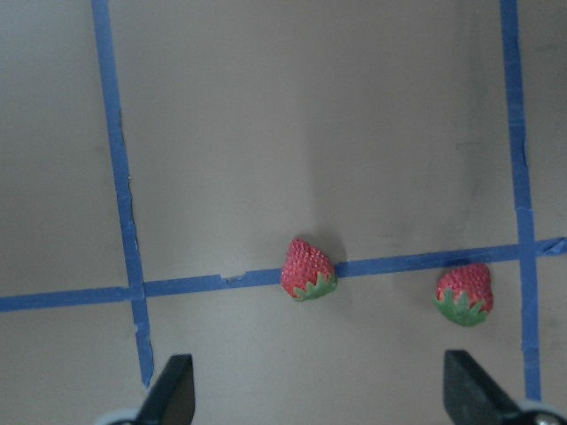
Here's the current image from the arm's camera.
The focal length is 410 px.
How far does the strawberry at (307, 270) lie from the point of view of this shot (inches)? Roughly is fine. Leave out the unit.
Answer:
9
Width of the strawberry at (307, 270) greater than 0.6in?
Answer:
yes
